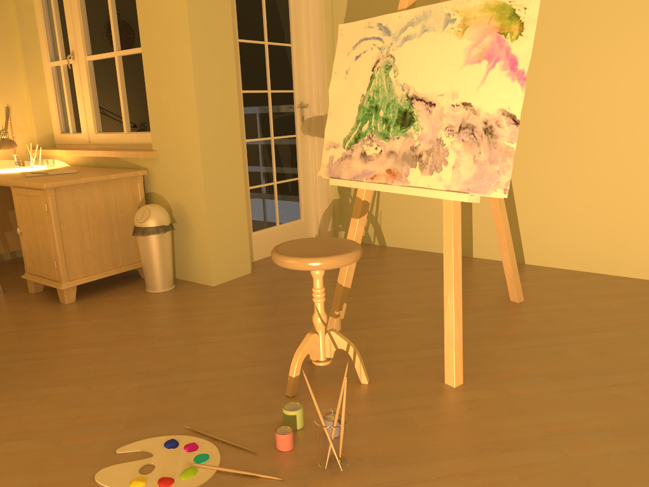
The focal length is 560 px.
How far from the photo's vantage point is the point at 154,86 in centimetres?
347

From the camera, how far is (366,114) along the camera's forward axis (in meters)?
2.47

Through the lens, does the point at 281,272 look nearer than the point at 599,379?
No

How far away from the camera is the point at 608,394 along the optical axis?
2059 millimetres

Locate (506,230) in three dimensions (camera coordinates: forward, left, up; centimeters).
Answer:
(284, -92, 7)

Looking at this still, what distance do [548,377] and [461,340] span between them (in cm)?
38

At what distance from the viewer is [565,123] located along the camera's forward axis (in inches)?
134

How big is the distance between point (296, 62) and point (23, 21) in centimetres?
212

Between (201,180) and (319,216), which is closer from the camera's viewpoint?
(201,180)

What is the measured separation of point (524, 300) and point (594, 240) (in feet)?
2.48

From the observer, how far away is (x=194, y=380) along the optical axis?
2.31m

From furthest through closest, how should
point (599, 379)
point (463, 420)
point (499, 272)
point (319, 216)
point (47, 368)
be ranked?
point (319, 216)
point (499, 272)
point (47, 368)
point (599, 379)
point (463, 420)

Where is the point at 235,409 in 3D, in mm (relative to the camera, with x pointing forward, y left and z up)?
(2061, 327, -610)

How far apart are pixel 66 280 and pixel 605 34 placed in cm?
341

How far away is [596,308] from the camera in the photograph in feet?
9.49

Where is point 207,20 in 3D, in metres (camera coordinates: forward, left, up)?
(3.27, 0.68, 1.30)

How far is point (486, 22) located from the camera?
6.57 ft

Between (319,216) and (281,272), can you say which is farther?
(319,216)

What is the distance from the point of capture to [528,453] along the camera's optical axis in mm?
1735

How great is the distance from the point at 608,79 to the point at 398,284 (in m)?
1.67

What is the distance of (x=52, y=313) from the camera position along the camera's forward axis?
125 inches

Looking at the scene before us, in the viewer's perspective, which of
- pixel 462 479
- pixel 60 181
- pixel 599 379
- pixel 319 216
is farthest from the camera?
pixel 319 216

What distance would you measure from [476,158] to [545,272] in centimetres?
179
